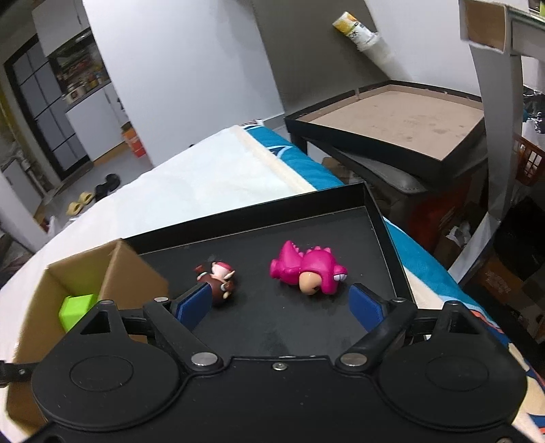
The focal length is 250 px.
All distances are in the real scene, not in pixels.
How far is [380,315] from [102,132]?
287.0 cm

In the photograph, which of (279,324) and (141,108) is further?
(141,108)

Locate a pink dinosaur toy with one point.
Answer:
[308, 268]

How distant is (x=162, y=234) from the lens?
31.1 cm

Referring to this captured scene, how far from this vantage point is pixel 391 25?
0.54 metres

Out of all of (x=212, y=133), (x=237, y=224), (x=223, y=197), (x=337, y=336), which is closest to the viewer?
(x=337, y=336)

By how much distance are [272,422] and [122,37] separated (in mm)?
1552

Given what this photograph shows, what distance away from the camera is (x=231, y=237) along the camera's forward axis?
1.008 ft

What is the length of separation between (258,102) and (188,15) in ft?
2.36

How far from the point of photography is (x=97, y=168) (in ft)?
7.00

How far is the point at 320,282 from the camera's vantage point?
20.5 cm

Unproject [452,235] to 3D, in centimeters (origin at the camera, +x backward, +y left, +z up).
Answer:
(-49.9, -40.5, -2.6)

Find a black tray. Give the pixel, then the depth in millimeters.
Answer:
(340, 201), 282 millimeters

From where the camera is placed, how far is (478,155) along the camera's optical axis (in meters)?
0.35

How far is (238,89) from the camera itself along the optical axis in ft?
4.47

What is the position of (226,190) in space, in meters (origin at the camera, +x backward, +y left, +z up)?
(-0.381, 0.083, 0.053)

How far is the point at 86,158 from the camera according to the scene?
7.952 ft

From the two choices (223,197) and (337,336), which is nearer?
(337,336)

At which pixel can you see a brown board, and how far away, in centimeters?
[398,119], 46.7 centimeters

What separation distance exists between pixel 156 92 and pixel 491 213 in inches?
60.70
